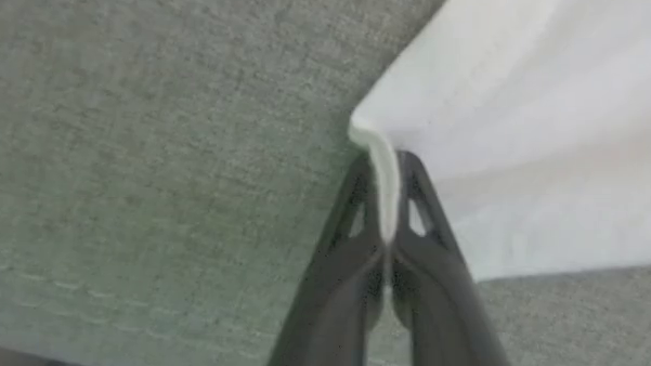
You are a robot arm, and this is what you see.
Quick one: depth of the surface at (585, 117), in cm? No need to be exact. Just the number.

11

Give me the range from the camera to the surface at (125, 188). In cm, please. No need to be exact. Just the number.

10

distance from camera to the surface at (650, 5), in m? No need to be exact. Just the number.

0.11

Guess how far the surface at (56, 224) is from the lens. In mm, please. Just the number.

98

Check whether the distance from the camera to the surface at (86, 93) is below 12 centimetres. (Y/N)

Y.

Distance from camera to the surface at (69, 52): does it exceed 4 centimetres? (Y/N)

Y.

